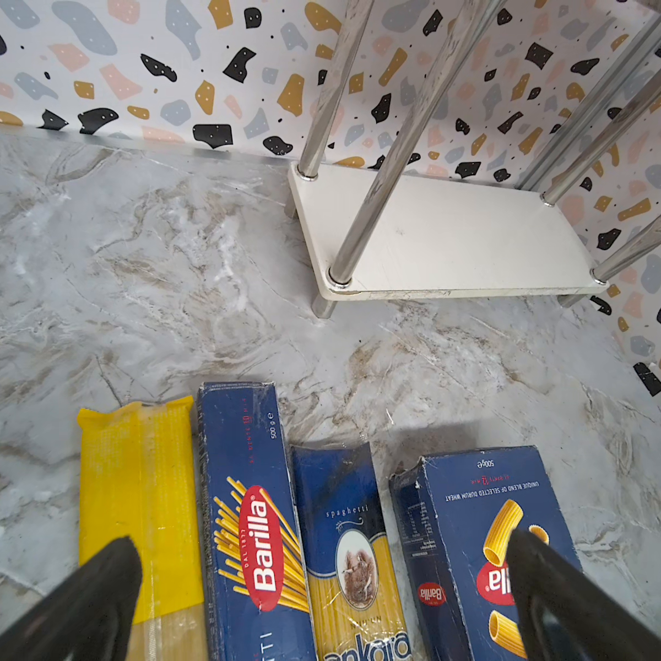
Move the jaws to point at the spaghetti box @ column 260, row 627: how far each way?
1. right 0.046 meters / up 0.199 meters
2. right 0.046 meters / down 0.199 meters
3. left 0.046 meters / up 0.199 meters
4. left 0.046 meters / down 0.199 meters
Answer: 4
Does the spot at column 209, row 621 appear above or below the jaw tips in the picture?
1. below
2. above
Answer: 1
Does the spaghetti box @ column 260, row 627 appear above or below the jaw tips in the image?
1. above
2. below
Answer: 2
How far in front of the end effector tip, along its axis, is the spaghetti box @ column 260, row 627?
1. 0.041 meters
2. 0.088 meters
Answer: 2
